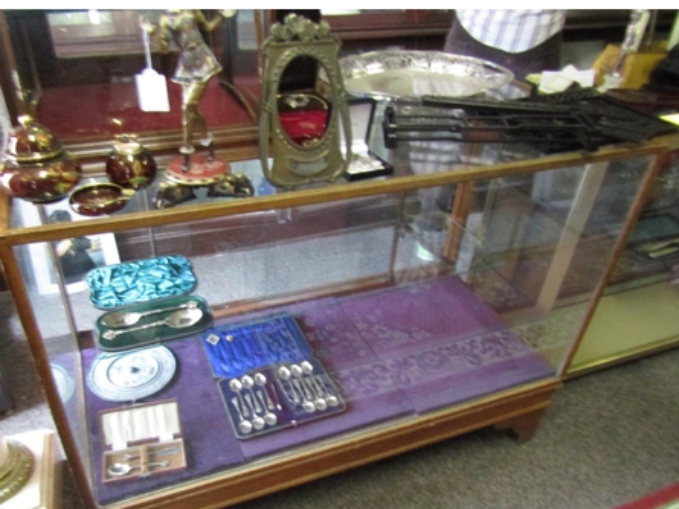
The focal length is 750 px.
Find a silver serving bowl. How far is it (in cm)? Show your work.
Location: (420, 75)
Endpoints: (342, 73), (513, 76)
Apparent size = √((513 − 342)² + (76 − 73)²) = 171 px
Real size ≈ 42.3 cm
Depth = focal length × real size / apparent size = 750 × 42.3 / 171 = 185.5 cm
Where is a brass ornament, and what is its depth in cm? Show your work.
Location: (310, 101)
Endpoints: (301, 16), (305, 183)
Apparent size = √((305 − 301)² + (183 − 16)²) = 167 px
Real size ≈ 33.5 cm
Depth = focal length × real size / apparent size = 750 × 33.5 / 167 = 150.4 cm
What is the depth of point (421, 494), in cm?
196.2
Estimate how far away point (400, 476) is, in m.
2.005
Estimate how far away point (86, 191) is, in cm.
146.1
